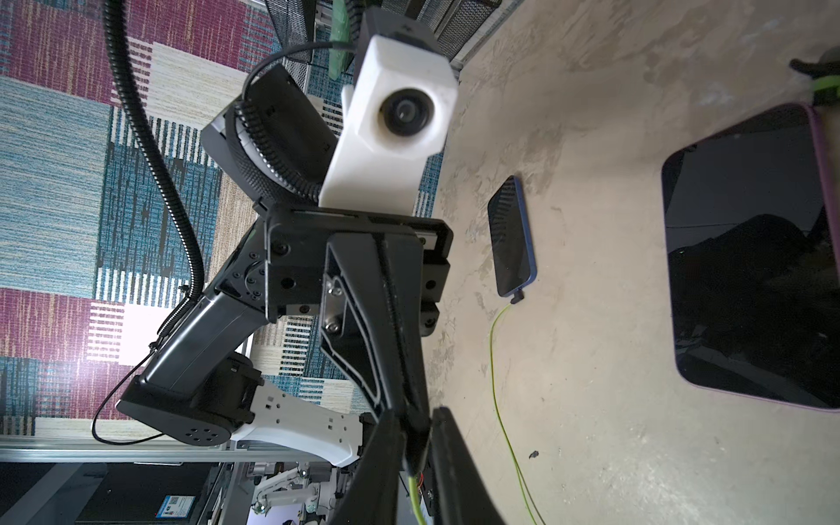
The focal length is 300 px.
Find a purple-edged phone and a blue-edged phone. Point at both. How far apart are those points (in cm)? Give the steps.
Purple-edged phone: at (748, 188), depth ≈ 17.2 cm
Blue-edged phone: at (514, 263), depth ≈ 37.9 cm
Difference across the image ≈ 7.9 cm
Depth difference = 37.9 − 17.2 = 20.7 cm
Total distance = √(difference across the image² + depth difference²) = √(7.9² + 20.7²) = 22.2 cm
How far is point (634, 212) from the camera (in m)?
0.244
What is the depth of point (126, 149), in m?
0.636
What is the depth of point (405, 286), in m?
0.133
